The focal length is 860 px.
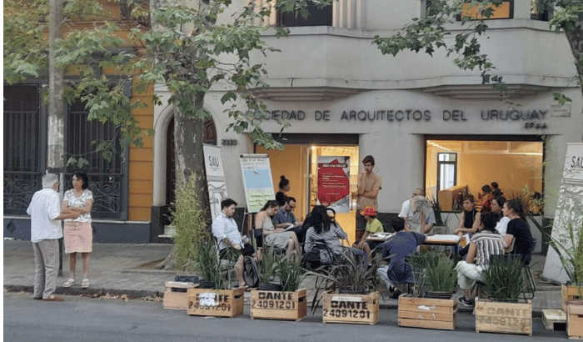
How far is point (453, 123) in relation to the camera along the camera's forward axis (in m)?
17.0

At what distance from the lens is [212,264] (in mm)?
11008

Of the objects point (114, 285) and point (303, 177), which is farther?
point (303, 177)

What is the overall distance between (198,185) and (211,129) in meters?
4.24

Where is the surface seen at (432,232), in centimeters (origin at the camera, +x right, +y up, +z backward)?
(248, -108, -1518)

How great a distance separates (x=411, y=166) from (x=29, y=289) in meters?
7.89

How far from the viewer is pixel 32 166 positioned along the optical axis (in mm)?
19359

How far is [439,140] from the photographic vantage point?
17.5 metres

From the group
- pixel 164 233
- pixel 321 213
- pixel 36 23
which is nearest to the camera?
pixel 321 213

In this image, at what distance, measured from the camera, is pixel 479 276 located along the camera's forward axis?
35.5 feet

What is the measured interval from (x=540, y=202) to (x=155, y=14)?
6420 mm

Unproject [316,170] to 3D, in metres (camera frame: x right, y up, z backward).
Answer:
(0.54, 0.01, -18.28)

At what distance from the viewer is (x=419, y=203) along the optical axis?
14.7 meters

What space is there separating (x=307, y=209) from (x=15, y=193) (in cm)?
667

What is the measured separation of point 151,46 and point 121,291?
3812mm

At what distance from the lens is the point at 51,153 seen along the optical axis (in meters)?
14.7

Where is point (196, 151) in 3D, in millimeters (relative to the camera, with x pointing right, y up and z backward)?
(-1615, 334, -14750)

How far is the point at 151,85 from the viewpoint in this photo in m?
19.0

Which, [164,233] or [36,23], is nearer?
[36,23]

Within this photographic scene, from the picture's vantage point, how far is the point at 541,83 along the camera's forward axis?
16.3m

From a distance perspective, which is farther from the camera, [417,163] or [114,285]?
[417,163]

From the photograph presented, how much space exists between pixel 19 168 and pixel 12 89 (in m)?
1.78

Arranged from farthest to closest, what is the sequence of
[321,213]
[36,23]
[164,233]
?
1. [164,233]
2. [36,23]
3. [321,213]
